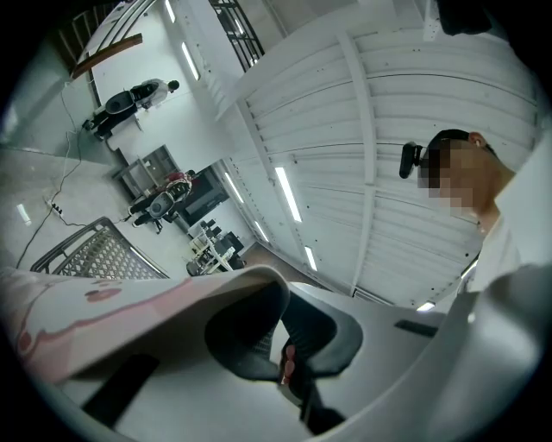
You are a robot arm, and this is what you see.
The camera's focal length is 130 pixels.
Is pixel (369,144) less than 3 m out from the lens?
Yep
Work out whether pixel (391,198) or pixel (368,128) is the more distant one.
It's pixel (391,198).
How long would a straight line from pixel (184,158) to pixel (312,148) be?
My estimate is 2.63 m.
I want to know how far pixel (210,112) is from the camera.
Around 2.20 m.
